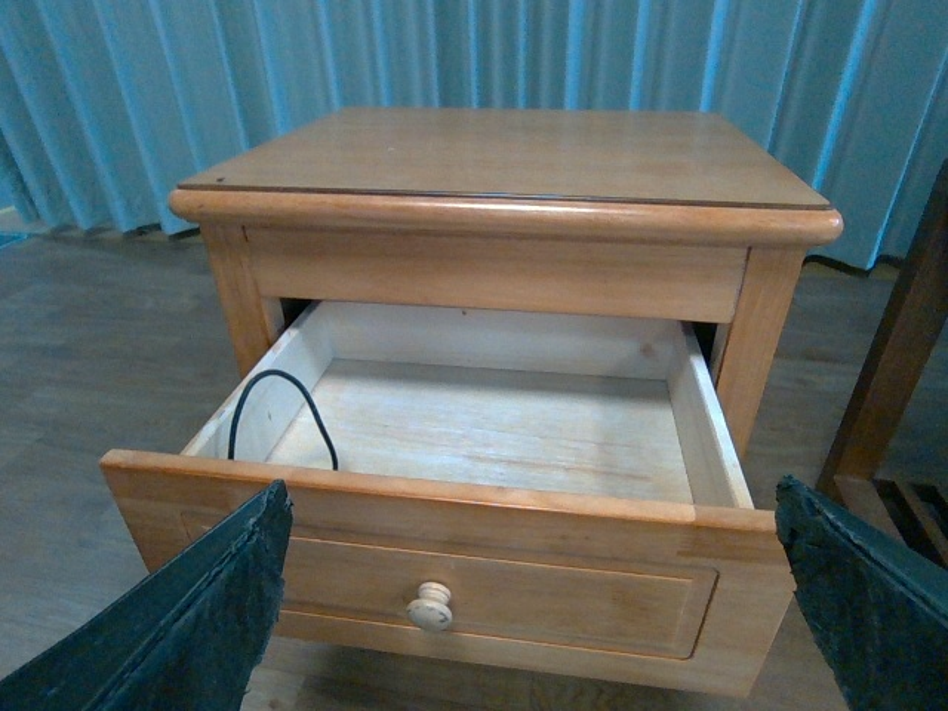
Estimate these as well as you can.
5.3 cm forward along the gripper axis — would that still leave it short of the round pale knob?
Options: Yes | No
Yes
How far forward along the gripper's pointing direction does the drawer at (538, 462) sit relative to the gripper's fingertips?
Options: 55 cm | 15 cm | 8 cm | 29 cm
29 cm
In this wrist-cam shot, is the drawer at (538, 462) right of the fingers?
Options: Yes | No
Yes
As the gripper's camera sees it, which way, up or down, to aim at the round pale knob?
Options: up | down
down
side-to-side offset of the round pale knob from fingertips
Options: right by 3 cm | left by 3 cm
left by 3 cm
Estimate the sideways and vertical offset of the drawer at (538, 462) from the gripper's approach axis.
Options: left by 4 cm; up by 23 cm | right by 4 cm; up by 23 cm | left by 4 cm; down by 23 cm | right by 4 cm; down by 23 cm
right by 4 cm; down by 23 cm
